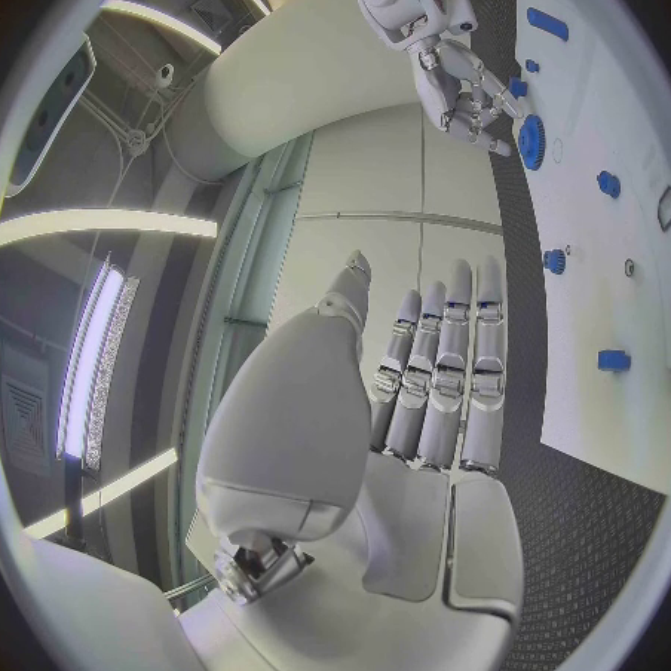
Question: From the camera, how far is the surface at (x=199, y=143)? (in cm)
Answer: 115 cm

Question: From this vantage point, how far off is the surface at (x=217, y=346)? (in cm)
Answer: 170 cm

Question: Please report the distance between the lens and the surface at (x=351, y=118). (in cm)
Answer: 131 cm

